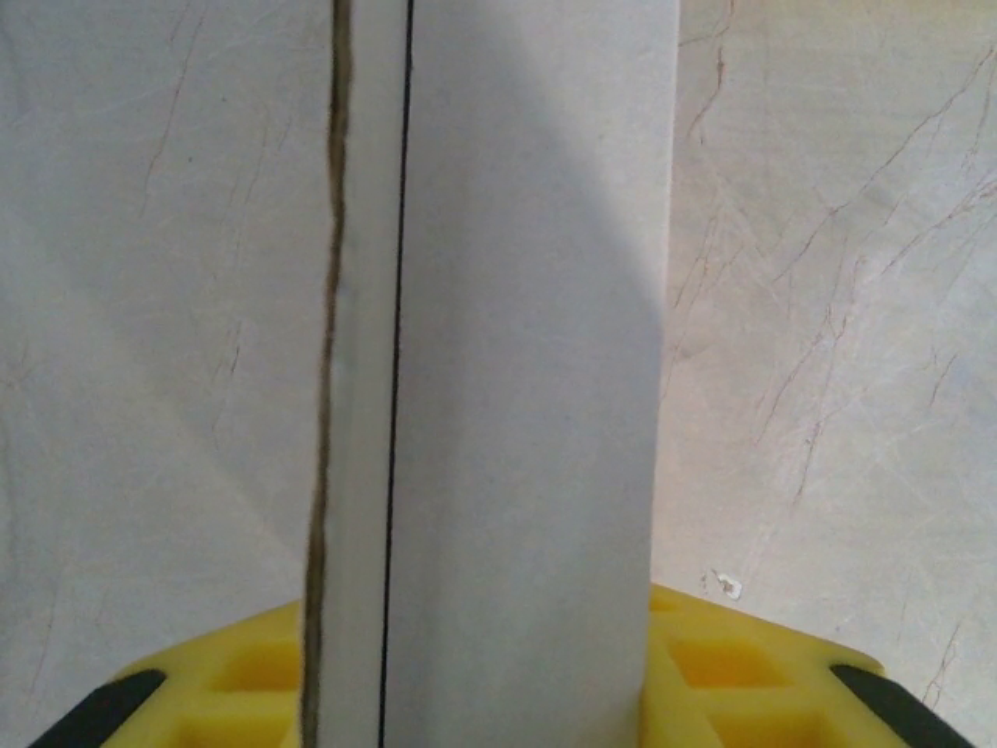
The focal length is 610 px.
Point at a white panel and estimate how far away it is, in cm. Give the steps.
Location: (514, 390)
Endpoints: (397, 368), (659, 378)
Span in the image = sqrt((659 - 397)**2 + (378 - 368)**2) = 262 px
Actual span ~ 2.7 cm
Depth = focal length * actual span / span in the image = 610 * 2.7 / 262 = 6.3 cm
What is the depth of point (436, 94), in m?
0.063
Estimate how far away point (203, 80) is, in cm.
18.9
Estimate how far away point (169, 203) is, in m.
0.189
